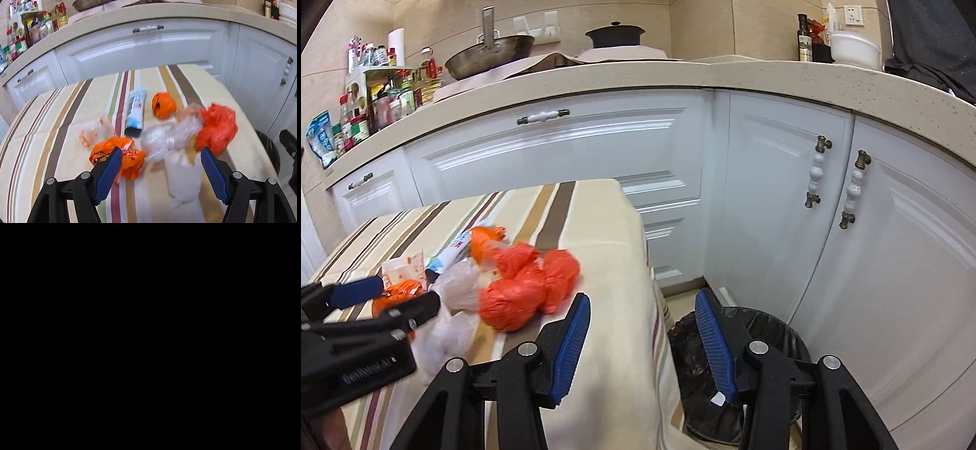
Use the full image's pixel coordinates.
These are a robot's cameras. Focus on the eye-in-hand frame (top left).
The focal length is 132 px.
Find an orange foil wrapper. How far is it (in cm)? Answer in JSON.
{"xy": [132, 161], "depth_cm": 12.7}
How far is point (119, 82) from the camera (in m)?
0.348
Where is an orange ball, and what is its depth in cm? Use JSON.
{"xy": [164, 104], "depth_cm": 20.7}
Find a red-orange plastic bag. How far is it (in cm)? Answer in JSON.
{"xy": [217, 129], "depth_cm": 15.6}
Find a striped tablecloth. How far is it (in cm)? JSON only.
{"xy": [55, 127], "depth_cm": 23.7}
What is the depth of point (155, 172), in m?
0.161
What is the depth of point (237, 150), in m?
0.171
